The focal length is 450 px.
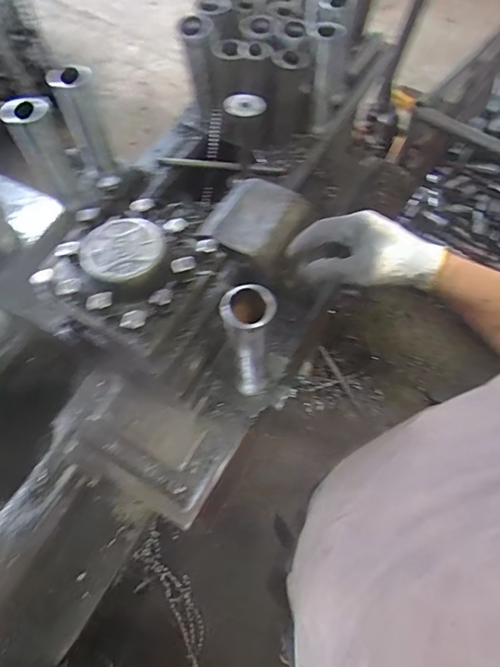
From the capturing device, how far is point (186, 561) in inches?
51.75

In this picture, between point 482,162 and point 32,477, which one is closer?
point 32,477

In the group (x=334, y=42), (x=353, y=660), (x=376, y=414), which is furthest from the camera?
(x=376, y=414)

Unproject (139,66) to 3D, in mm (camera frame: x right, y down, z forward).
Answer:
(-542, -1307, 2185)

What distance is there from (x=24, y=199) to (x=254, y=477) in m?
1.070

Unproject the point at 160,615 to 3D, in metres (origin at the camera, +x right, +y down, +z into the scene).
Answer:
(-0.247, 0.782, 1.237)

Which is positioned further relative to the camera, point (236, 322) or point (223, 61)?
point (223, 61)

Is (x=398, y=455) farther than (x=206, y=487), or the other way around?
(x=206, y=487)

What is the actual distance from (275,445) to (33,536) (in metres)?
0.986

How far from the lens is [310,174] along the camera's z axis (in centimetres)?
88.5

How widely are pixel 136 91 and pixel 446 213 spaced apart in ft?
5.481

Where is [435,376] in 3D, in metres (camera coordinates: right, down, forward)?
(0.654, 0.150, 1.566)

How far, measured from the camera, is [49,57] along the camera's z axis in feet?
6.179

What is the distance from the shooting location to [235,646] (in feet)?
4.102

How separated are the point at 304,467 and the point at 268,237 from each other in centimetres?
101.8

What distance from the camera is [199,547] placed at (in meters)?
1.341

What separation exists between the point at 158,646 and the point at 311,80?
4.626 feet

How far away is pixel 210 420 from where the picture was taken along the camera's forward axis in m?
0.603

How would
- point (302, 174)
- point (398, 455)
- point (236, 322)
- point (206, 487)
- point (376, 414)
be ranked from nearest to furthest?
point (398, 455), point (236, 322), point (206, 487), point (302, 174), point (376, 414)

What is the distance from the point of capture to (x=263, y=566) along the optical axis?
135.9cm

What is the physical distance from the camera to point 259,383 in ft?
1.939

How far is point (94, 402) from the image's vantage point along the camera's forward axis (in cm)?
64.7

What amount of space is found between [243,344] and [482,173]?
1.486 meters
